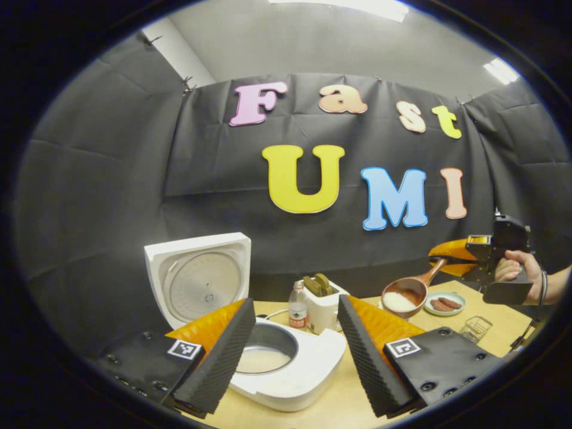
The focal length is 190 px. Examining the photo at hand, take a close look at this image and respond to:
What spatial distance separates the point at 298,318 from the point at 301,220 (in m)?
0.47

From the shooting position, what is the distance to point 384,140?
0.81m

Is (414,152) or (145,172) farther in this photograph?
(414,152)

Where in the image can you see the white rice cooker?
(297, 375)

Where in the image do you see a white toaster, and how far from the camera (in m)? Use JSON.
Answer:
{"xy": [324, 302], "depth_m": 0.565}

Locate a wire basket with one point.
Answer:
[475, 328]

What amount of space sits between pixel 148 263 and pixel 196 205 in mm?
627

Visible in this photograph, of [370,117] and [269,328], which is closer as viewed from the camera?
[269,328]

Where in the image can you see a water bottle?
(298,310)

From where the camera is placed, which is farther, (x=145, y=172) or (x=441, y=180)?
(x=441, y=180)

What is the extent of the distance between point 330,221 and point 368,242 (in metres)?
0.22

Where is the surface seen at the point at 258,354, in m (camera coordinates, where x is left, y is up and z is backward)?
(0.094, -0.489, -0.433)

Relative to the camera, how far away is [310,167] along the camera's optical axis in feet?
2.75

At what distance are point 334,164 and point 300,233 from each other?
391mm

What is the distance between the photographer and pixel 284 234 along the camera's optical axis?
2.742 feet

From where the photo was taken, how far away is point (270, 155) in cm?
81.8

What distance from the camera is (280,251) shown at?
83.8 cm

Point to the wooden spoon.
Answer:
[404, 295]

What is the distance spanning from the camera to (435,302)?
0.57 m

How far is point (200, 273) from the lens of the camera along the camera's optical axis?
0.36 metres

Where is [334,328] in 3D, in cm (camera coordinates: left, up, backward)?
(-17.2, -47.2, -56.5)

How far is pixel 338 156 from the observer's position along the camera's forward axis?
0.81 metres
